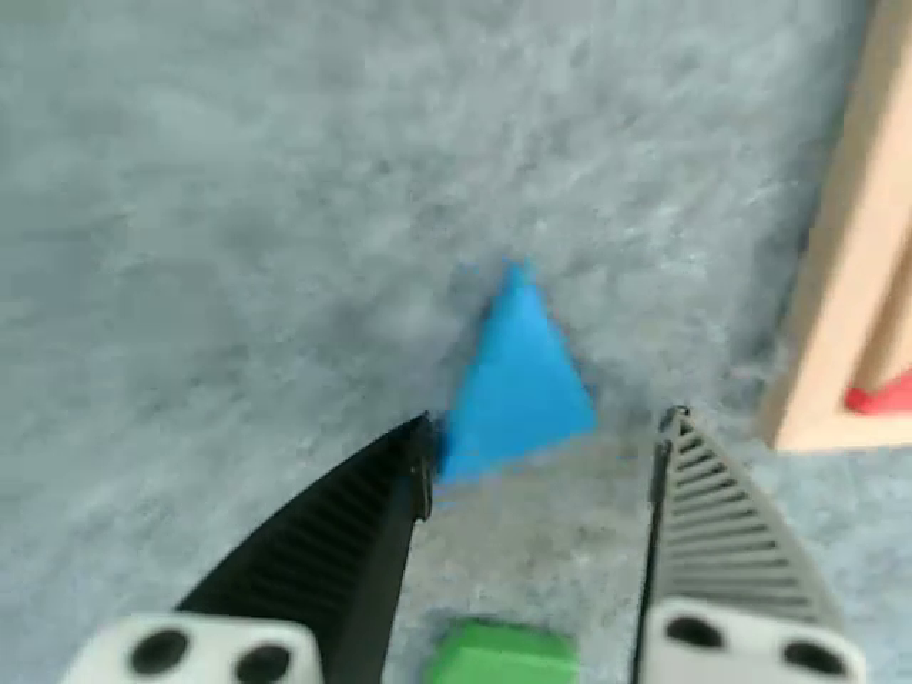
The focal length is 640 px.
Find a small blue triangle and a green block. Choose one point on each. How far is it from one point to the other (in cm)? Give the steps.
Small blue triangle: at (523, 402), depth ≈ 11.2 cm
Green block: at (482, 654), depth ≈ 15.4 cm
Gap across the image ≈ 6.4 cm
Depth gap = 15.4 - 11.2 = 4.2 cm
Total distance = √(gap across the image² + depth gap²) = √(6.4² + 4.2²) = 7.7 cm
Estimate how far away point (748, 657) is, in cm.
7.0
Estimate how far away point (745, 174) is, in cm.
10.0
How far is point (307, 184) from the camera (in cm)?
9.5
